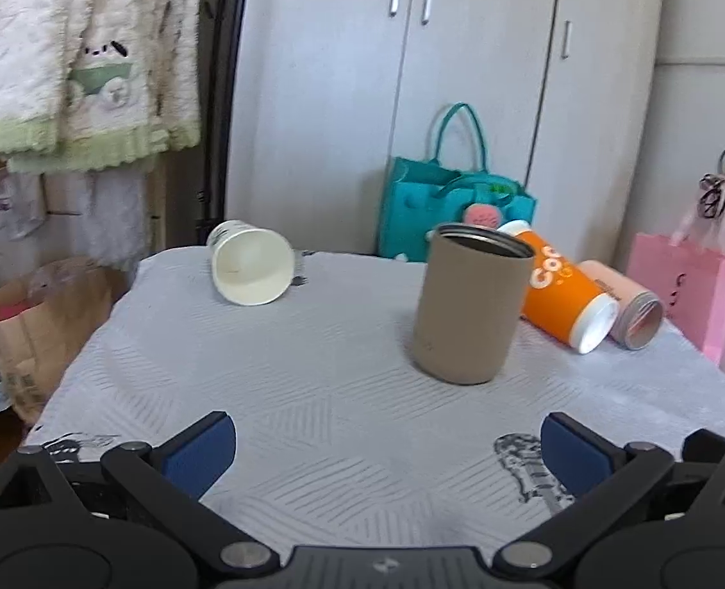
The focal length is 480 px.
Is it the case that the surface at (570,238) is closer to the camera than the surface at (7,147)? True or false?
False.
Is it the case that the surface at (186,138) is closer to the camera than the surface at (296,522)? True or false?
False.
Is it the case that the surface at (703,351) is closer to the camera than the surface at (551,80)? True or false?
True.
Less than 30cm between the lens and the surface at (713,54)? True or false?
False.
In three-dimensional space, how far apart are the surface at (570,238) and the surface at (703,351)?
Roughly 50.1cm.
